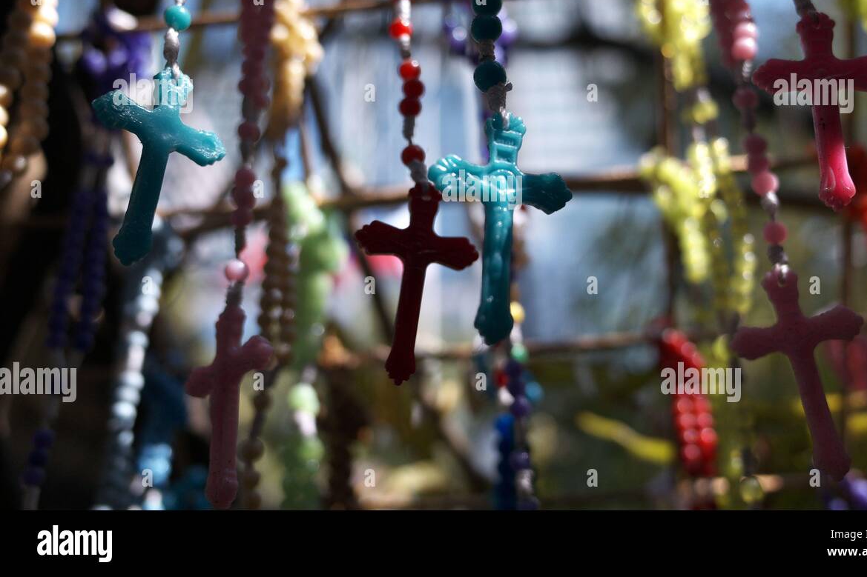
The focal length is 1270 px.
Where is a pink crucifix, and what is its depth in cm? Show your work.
Location: (802, 361)
Edges: (773, 271), (839, 479)
Size in the image = √((839 - 773)² + (479 - 271)²) = 218 px
Real size ≈ 4.5 cm
Depth = focal length × real size / size in the image = 1270 × 4.5 / 218 = 26.2 cm
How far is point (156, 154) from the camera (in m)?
0.250
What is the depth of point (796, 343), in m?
0.262
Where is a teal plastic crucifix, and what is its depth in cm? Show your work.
Location: (498, 211)
Edges: (495, 342), (500, 115)
Size in the image = √((500 - 495)² + (342 - 115)²) = 227 px
Real size ≈ 4.5 cm
Depth = focal length × real size / size in the image = 1270 × 4.5 / 227 = 25.2 cm
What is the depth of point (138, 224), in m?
0.247
